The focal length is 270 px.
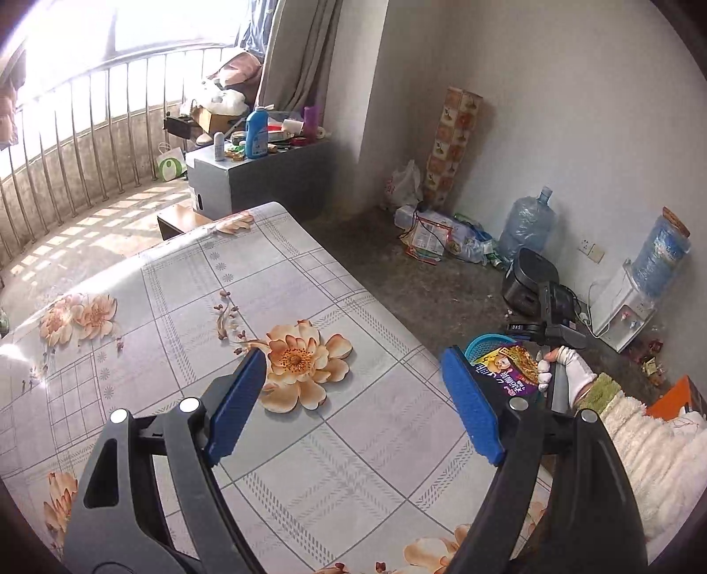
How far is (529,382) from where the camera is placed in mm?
517

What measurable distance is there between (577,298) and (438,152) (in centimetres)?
122.6

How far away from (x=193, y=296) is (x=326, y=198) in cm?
118.8

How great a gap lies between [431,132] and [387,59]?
1.920 ft

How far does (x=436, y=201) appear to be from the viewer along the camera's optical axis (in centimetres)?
151.5

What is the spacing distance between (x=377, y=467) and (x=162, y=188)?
2.059 metres

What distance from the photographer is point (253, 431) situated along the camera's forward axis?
0.196 meters

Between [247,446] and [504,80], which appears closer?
[247,446]

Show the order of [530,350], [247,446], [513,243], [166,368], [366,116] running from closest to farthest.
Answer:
[247,446] < [166,368] < [530,350] < [366,116] < [513,243]

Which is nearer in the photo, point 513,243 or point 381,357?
point 381,357

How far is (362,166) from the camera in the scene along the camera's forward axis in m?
1.264

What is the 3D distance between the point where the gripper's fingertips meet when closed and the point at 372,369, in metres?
0.143

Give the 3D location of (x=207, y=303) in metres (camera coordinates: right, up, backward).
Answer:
(-0.175, -0.027, -0.286)

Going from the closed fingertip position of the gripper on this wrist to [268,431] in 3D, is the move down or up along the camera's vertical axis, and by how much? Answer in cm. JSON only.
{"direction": "down", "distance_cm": 9.4}

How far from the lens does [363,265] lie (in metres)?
1.158

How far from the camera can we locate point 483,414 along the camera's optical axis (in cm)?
7.4

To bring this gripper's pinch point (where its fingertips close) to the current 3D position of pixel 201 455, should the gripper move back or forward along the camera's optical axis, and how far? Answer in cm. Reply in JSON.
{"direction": "back", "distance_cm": 7.8}

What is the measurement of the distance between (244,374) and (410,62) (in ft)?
4.878

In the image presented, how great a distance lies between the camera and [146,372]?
205mm

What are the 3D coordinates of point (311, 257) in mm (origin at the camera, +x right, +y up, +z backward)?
(-63, 33, -380)

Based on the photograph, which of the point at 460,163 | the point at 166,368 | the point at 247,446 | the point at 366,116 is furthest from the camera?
the point at 460,163

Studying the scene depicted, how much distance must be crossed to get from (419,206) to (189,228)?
3.781 feet

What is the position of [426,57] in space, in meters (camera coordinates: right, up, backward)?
(0.381, 1.204, -1.063)

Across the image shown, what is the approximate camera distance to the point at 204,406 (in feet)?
0.232

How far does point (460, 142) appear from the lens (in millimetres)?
1256

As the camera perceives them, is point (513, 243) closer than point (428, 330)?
No

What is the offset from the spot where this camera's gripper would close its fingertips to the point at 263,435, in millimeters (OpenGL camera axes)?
(-79, -96, -64)
